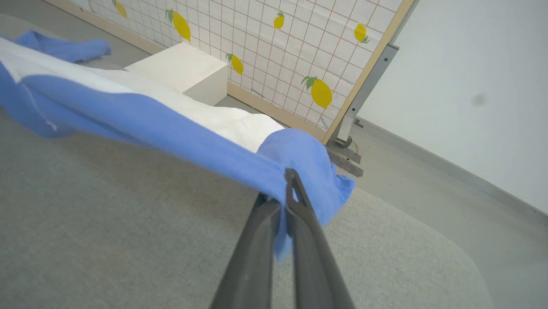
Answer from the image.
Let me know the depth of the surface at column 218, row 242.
I'd say 21.3 cm.
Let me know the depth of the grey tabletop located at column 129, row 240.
I'd say 19.4 cm.
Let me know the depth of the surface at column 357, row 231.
I'd say 26.6 cm.
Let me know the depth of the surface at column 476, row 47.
I'd say 58.7 cm.
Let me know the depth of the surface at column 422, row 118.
I'd say 78.9 cm.
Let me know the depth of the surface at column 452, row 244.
I'd say 31.6 cm.
